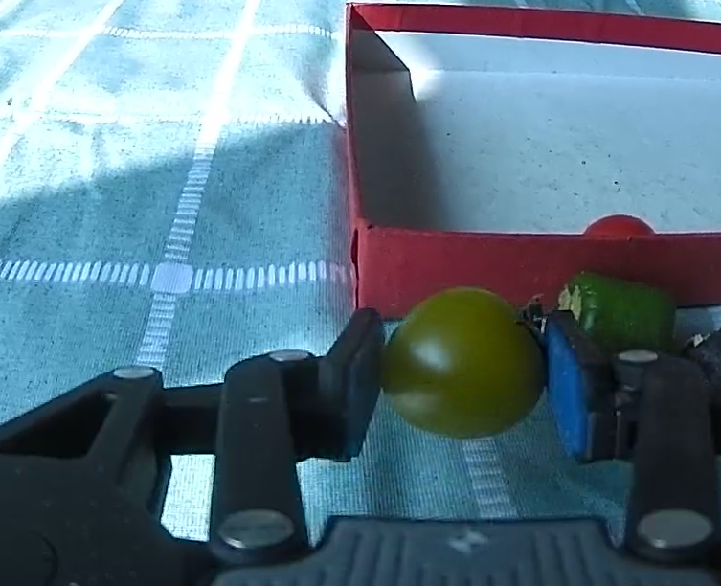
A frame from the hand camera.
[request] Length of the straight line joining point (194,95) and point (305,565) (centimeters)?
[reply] Approximately 29.2 cm.
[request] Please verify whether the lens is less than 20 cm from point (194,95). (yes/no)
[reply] No.
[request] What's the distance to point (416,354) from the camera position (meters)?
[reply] I'd say 0.143 m.
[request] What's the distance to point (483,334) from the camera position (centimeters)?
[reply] That's 14.1 cm.
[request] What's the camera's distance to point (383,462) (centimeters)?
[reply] About 17.7 cm from the camera.
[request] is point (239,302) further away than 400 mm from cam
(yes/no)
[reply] No.
